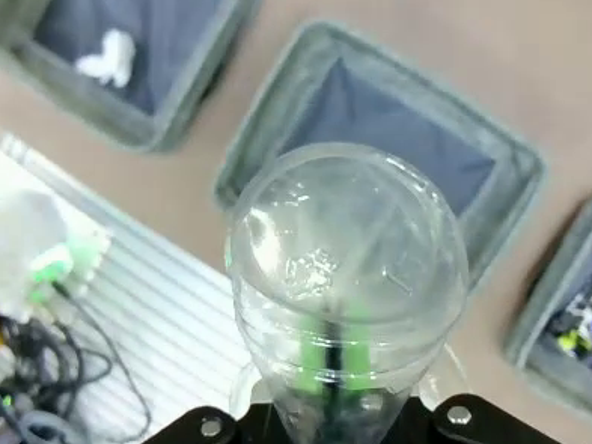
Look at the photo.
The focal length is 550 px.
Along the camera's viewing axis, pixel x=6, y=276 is 27 in out.
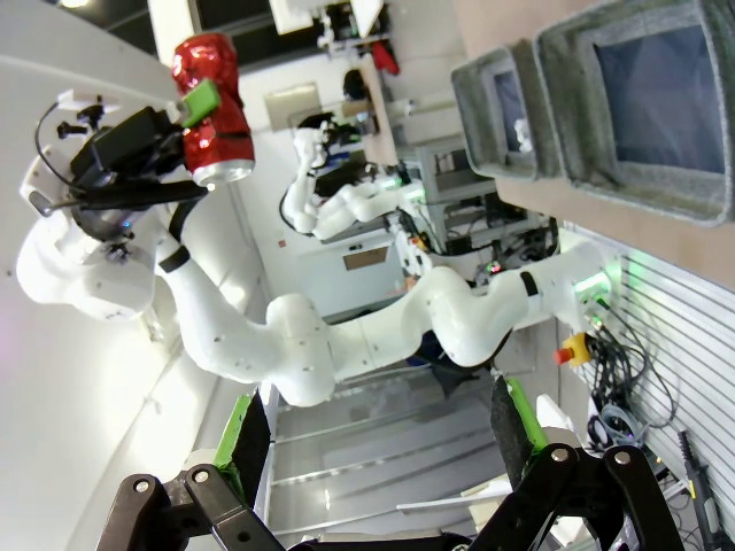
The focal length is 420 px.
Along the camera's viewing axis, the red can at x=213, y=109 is 11 in out.
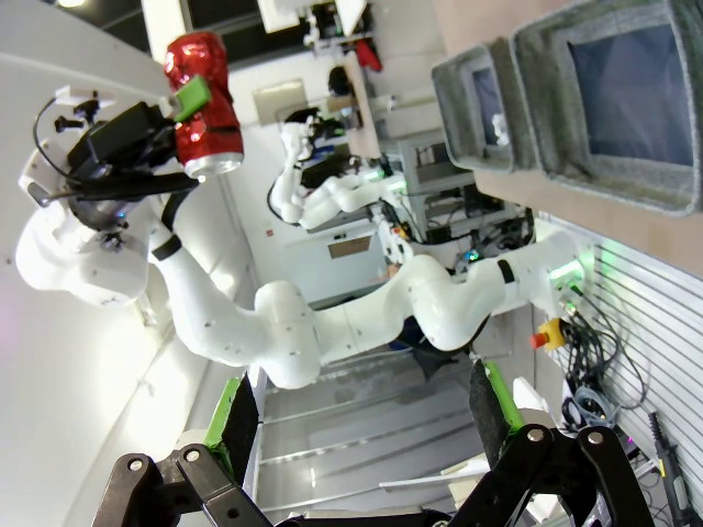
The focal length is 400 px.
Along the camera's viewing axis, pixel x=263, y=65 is 211 in out.
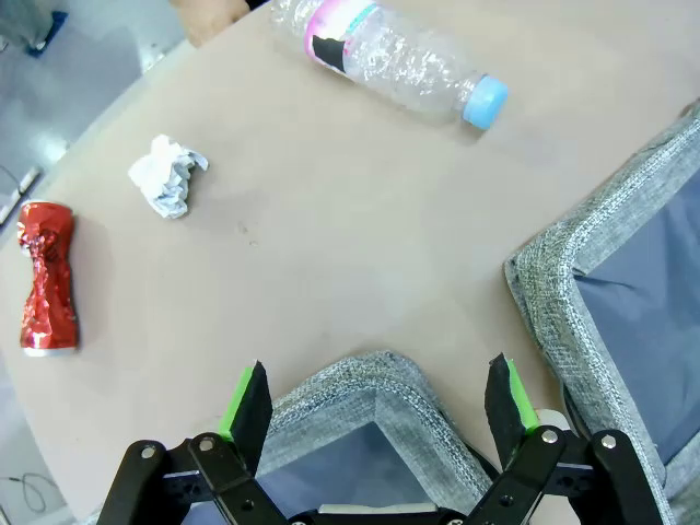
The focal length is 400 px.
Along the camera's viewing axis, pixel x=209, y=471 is 3 in out.
